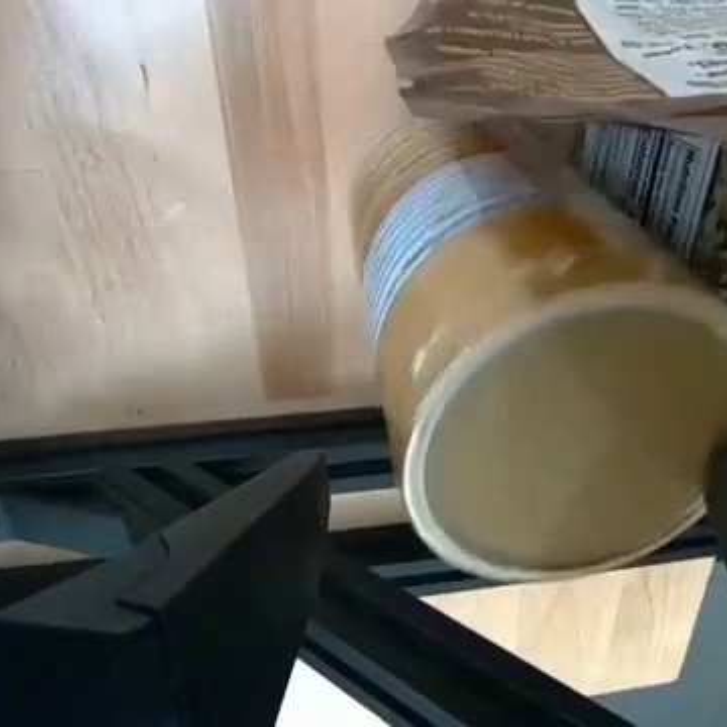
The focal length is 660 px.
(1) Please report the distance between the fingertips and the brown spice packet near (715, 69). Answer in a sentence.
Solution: Distance from the claw tips to the brown spice packet near (715, 69) is estimated at 2.7 in.
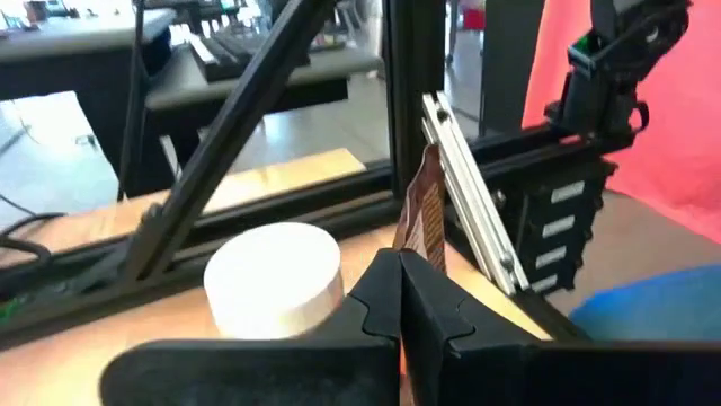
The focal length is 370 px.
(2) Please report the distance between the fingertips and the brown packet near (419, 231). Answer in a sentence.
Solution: Distance from the claw tips to the brown packet near (419, 231) is estimated at 0.7 in.
